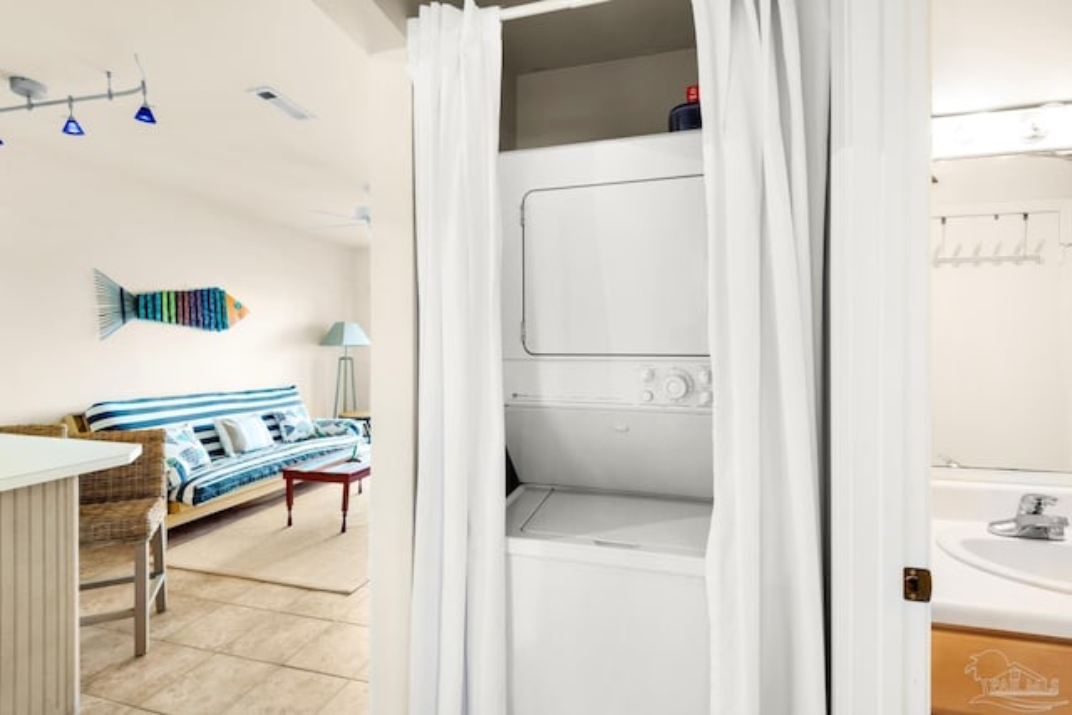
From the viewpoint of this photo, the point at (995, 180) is one hundred eighty-six centimetres away.
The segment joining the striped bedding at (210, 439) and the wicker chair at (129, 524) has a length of one hundred sixty-three centimetres.
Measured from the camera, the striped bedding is four hundred four centimetres away.
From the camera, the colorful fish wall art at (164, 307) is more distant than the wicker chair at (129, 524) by one hundred forty-seven centimetres.
